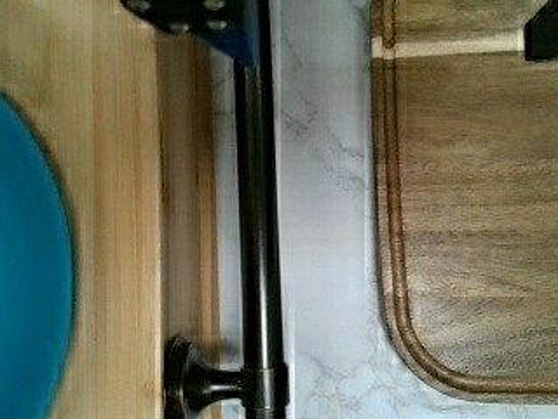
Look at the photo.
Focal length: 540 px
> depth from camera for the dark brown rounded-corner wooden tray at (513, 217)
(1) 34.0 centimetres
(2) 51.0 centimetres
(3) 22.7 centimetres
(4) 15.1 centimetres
(1)
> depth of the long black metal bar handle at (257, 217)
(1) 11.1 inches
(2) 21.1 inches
(1)
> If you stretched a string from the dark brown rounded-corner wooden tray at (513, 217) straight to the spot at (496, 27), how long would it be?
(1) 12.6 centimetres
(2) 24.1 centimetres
(1)
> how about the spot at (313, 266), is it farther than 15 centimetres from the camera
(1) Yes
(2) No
(1)
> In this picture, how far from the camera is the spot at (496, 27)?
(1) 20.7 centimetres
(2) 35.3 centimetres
(2)
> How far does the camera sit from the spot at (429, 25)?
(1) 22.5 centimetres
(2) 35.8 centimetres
(2)
